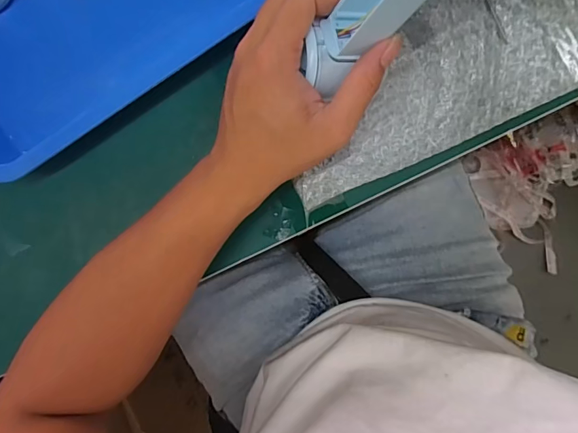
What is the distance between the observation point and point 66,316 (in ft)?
0.916

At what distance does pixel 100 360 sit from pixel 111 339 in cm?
1.6

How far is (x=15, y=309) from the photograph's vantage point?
14.21 inches

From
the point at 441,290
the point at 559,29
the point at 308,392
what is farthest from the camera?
the point at 441,290

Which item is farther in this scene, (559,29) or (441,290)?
(441,290)

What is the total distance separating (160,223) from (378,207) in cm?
27.6

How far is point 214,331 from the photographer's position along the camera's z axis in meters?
0.478

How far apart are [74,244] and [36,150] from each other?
83 mm

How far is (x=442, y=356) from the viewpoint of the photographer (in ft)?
1.057

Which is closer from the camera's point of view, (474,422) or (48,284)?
(474,422)

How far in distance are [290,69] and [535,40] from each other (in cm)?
18.4

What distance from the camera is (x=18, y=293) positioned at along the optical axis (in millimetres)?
359

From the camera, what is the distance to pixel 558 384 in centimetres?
27.7

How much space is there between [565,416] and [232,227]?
21.6 centimetres

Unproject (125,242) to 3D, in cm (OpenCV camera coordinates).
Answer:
(-11.2, 1.7, 28.2)

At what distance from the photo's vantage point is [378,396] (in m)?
0.321

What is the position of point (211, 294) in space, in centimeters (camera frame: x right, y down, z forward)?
(-8.8, 8.6, 47.8)

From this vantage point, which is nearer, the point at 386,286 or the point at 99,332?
the point at 99,332

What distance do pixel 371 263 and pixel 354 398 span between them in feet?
0.559

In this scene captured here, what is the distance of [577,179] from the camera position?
3.282 feet

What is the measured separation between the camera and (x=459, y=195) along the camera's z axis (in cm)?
48.2

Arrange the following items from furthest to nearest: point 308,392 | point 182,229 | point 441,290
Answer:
1. point 441,290
2. point 308,392
3. point 182,229

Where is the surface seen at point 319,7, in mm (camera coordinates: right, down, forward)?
(17, -118, 230)
